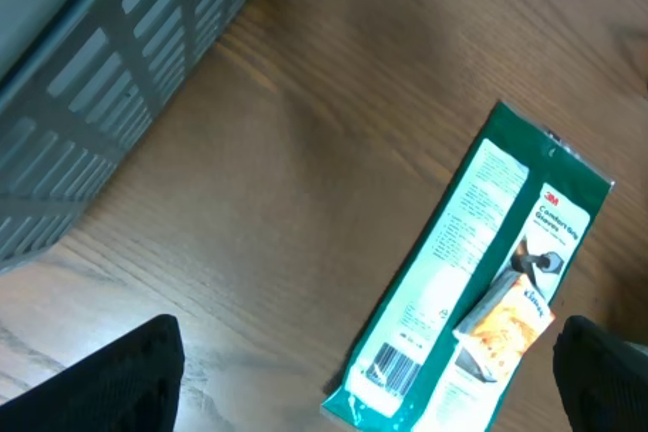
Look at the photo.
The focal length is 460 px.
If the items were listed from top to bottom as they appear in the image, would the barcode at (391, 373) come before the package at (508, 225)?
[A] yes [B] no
[B] no
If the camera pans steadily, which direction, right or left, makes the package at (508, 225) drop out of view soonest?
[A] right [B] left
[B] left
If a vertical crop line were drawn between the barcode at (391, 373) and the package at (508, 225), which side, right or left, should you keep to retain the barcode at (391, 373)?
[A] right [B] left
[B] left
